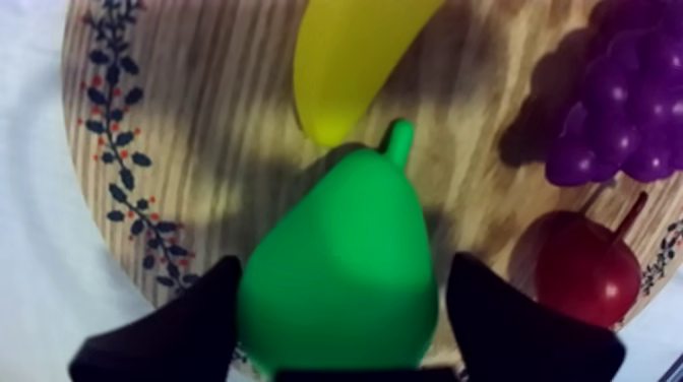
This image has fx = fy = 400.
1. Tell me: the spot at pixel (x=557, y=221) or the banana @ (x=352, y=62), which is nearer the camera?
the banana @ (x=352, y=62)
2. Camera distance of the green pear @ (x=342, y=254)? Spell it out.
ten centimetres
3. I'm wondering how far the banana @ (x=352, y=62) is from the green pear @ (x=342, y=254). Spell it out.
five centimetres
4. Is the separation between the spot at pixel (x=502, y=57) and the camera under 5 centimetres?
no
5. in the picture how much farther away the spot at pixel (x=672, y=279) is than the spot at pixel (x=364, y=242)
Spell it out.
nine centimetres
